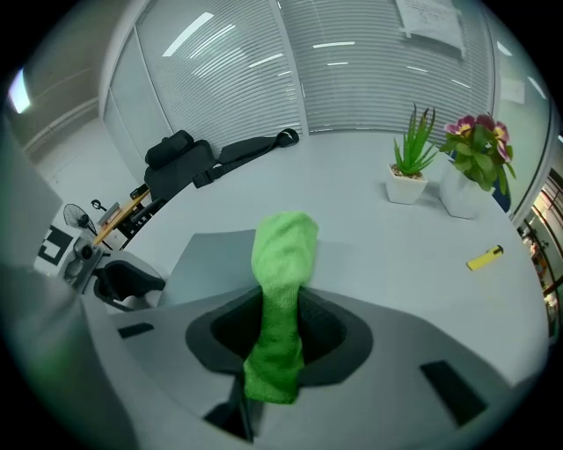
the cloth at x=281, y=264 depth from viewpoint: 10.1 centimeters
pixel x=209, y=201 camera range: 30.9 centimeters
closer one (pixel x=216, y=110, pixel x=355, y=228): Pixel x=355, y=228
sensor-to-pixel x=344, y=214 distance: 17.2 centimeters
Euclidean distance pixel x=216, y=110 to the cloth at x=281, y=264: 99.5 centimeters
